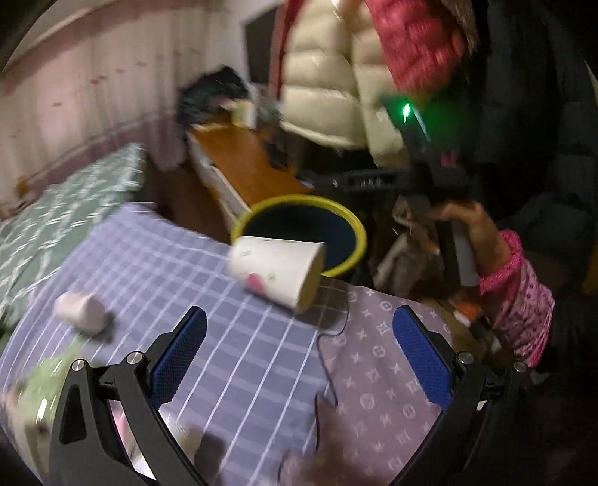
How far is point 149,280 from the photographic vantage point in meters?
0.261

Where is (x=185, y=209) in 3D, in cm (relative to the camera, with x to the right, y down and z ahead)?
(-96.2, -32.1, 181.2)

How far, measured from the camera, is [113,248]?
293 millimetres

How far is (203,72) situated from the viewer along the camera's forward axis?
80.28 inches

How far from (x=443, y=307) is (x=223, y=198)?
3.512 feet

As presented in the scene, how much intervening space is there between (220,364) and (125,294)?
17.1 centimetres

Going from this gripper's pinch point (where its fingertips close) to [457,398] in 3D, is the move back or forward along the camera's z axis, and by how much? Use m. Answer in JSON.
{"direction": "back", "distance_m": 0.087}

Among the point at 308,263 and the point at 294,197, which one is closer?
the point at 308,263

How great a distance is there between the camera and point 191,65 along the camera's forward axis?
74.07 inches

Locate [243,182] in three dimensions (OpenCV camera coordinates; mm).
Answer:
(-198, -237, 820)

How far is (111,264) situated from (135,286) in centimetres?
8.2

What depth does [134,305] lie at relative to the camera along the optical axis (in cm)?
22.9

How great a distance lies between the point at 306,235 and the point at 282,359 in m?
0.361

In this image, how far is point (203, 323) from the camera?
0.335 feet

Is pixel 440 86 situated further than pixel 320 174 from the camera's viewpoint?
No

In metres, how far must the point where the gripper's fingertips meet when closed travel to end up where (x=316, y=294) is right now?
0.121

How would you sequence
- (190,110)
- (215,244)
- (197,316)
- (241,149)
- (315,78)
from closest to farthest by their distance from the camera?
(197,316)
(215,244)
(315,78)
(241,149)
(190,110)

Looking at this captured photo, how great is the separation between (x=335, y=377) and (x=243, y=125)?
168.1cm

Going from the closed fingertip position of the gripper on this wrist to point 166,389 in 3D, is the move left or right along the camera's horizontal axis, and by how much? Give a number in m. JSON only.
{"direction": "left", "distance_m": 0.047}

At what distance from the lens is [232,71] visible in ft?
5.870

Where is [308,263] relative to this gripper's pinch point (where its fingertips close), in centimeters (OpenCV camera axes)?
(1.1, -2.0, 7.5)

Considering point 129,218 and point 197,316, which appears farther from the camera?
point 129,218

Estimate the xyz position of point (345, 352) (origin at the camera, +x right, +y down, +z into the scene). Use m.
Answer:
(0.046, 0.101, 0.199)

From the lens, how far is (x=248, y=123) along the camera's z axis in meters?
1.441

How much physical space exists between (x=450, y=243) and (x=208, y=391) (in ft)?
0.952

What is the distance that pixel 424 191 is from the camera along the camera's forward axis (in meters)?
0.206

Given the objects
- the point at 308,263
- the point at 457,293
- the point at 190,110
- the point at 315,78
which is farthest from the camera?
the point at 190,110
